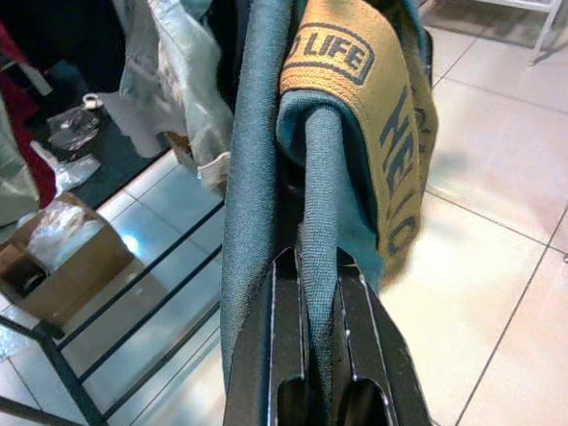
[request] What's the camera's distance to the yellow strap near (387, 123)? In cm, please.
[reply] around 11.2 centimetres
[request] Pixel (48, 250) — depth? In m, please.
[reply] around 1.019 metres
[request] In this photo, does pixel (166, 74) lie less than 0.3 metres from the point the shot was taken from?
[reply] no
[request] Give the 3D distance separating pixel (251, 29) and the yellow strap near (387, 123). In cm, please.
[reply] around 4.8 centimetres
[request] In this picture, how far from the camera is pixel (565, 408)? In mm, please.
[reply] around 839 millimetres
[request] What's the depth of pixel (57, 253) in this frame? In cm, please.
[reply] around 101.3 centimetres
